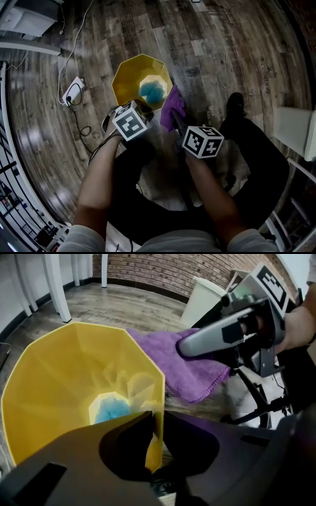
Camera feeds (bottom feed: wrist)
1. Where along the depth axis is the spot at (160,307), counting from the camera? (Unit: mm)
765 mm
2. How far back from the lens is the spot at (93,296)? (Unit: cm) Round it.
59 cm
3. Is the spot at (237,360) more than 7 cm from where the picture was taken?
Yes
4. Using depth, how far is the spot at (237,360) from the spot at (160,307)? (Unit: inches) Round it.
38 in
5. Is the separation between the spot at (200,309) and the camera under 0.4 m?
No
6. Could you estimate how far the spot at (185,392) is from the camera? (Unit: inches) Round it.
4 in
